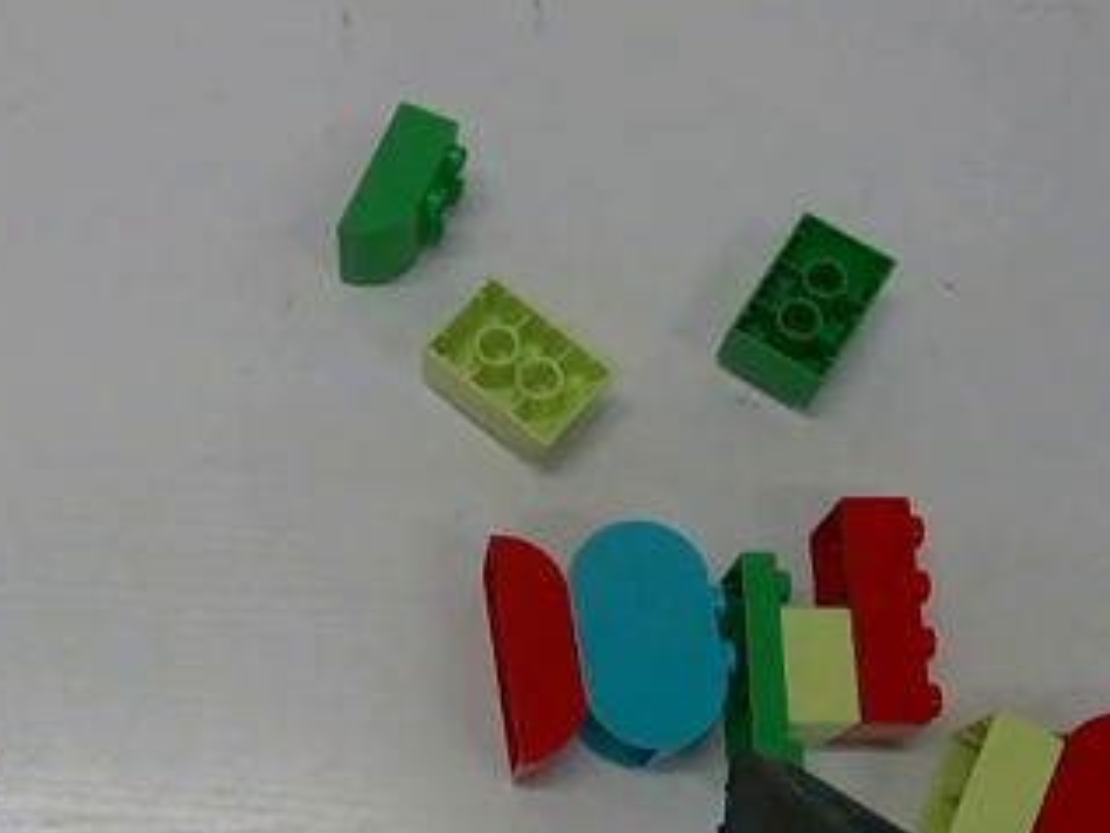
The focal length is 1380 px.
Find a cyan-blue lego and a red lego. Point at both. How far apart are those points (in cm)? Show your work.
Cyan-blue lego: pixel (646, 600), depth ≈ 36.8 cm
Red lego: pixel (526, 593), depth ≈ 36.9 cm
Gap in the image plane ≈ 3.2 cm
Depth gap = 36.9 - 36.8 = 0.1 cm
Straight-line distance = √(gap in the image plane² + depth gap²) = √(3.2² + 0.1²) = 3.2 cm
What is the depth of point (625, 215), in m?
0.433
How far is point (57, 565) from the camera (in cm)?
40.2
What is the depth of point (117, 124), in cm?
44.2
